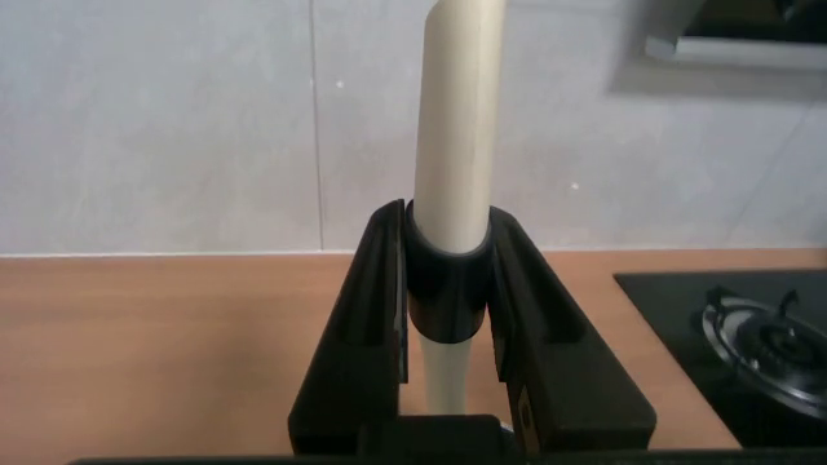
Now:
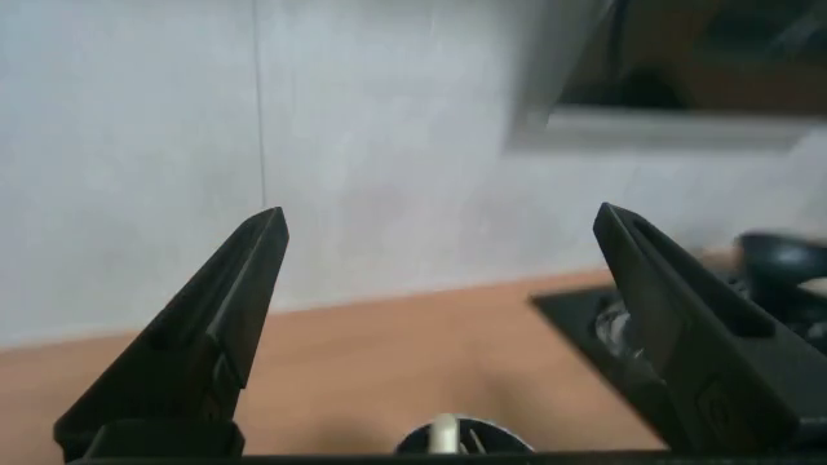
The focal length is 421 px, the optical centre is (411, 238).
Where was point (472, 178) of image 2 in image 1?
[562, 123]
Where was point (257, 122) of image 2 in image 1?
[305, 36]
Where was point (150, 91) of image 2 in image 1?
out of view
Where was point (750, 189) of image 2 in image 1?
out of view
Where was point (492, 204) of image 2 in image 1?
[586, 157]
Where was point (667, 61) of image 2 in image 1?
out of view
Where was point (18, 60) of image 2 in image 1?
out of view
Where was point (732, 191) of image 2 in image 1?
out of view
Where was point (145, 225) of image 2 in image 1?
[190, 148]
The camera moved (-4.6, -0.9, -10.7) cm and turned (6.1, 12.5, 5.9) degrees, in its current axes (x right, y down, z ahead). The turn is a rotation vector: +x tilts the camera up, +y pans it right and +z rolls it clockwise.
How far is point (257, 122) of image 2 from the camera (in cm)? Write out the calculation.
In image 1: (305, 36)
Lens distortion: small
With the camera's turn undone = (305, 36) rotated by (-6.1, -12.5, -5.9) degrees = (188, 91)
Disparity in x = 188 - 257 = -69 px
Pixels from centre = 188 - 411 = -223 px
Depth = (focal length * move right - pixels from centre * move ahead) / disparity = (421 * (-4.6) - (-223) * (-10.7)) / (-69) = (-1936.6 - 2386.1) / (-69) = -4322.7 / (-69) = 62.6 cm
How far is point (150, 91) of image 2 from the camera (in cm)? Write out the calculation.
In image 1: out of view, so can't triangulate
Depth ~ 55.5 cm
